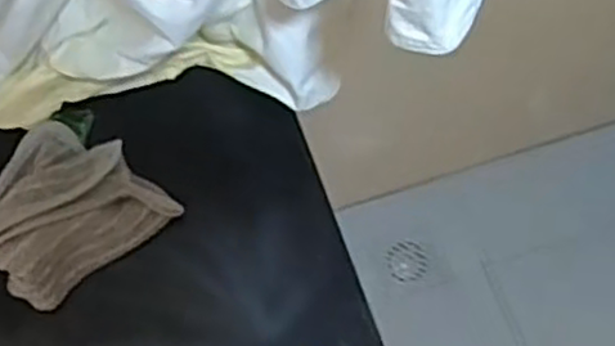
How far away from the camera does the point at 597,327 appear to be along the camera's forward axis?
1.581 meters

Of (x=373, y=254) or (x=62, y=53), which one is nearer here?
(x=62, y=53)

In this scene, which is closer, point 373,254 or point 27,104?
point 27,104

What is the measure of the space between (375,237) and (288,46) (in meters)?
0.897

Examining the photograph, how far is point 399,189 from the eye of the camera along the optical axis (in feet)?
4.790

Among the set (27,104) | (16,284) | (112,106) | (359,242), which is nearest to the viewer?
(16,284)

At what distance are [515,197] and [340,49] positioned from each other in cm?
44.7

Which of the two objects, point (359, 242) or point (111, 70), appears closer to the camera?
point (111, 70)

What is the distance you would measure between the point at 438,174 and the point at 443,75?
16.6cm

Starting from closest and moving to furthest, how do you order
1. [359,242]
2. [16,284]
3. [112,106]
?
[16,284] < [112,106] < [359,242]

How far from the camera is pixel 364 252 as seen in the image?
142.6 cm

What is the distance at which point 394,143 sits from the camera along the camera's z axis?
1425 mm

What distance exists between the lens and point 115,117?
2.816 feet

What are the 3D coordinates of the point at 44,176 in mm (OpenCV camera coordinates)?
(-169, 2, 550)

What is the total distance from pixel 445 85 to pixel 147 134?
713 mm

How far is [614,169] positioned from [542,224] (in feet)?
0.501

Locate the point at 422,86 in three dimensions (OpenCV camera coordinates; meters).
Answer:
(0.185, -0.140, 1.430)

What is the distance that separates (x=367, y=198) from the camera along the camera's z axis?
142.3cm

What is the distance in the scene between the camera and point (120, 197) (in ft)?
1.876

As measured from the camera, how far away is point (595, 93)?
1503 mm

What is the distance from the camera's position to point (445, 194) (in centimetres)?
150.8

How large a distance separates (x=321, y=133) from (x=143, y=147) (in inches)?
19.91

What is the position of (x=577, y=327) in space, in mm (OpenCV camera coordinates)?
(476, 274, 1585)
